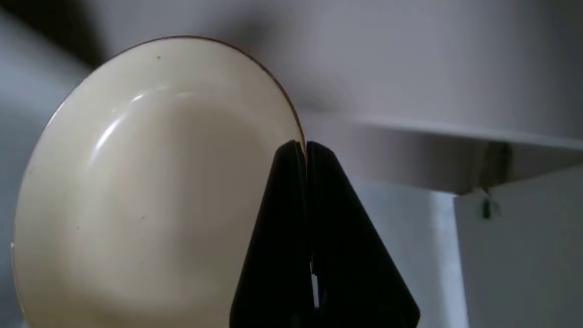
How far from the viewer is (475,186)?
1.505ft

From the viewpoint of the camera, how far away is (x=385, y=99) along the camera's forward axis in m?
0.280

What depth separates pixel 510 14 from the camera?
10.58 inches

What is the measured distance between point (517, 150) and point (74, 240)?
0.435 m

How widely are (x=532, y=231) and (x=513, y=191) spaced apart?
4.9 centimetres

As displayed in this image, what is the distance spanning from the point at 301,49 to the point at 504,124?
176 mm

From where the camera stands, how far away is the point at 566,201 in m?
0.288

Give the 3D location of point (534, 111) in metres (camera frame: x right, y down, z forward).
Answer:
(0.188, -0.041, 0.260)

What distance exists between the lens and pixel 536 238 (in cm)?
32.9

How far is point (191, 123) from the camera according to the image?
0.169 meters

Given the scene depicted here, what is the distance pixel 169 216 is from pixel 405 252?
1.805 feet

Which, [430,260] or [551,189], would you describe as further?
[430,260]

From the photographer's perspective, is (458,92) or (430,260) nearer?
(458,92)

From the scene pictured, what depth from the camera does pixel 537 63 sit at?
262 mm

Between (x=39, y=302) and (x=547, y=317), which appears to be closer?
(x=39, y=302)

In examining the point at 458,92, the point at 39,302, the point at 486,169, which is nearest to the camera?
the point at 39,302

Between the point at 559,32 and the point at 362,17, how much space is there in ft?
0.495

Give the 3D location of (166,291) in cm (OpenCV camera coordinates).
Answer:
(-6.1, 6.2, 15.8)

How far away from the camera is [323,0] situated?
292mm

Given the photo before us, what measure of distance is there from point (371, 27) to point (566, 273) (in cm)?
26.8

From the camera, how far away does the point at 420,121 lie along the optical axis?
0.273 metres

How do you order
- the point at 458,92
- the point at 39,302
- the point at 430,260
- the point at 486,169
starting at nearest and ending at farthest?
the point at 39,302 < the point at 458,92 < the point at 486,169 < the point at 430,260

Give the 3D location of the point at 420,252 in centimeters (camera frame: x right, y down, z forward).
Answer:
(23.8, 16.3, 61.7)
